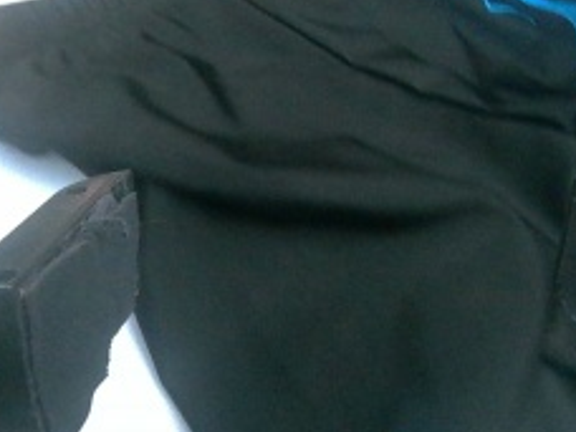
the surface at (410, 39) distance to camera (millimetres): 273
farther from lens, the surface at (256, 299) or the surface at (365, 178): surface at (365, 178)
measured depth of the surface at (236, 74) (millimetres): 245
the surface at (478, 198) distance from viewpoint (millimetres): 231
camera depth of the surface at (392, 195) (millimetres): 225
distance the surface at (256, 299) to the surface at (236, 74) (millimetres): 105
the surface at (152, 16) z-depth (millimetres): 260
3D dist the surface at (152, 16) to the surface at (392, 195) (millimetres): 144
